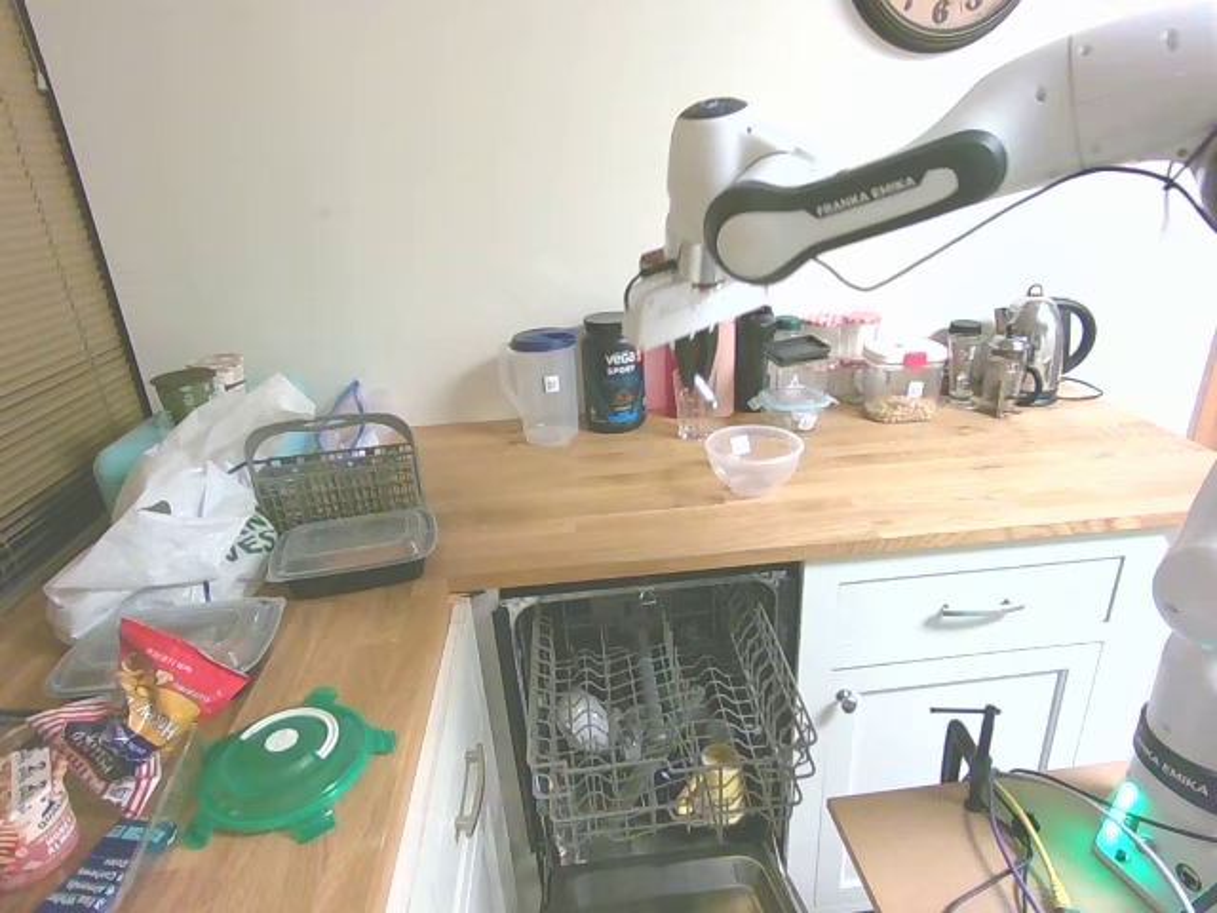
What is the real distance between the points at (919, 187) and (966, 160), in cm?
3.9
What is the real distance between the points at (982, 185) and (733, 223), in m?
0.209
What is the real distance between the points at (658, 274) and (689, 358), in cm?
13.9
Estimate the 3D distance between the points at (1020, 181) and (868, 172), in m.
0.124
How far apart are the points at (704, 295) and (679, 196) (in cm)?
13.5
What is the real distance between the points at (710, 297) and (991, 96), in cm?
36.6
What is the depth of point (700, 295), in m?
0.900
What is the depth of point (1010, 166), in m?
0.616
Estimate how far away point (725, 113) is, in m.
0.757
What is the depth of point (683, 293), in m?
0.880
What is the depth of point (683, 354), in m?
0.969
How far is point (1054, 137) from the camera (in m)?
0.596
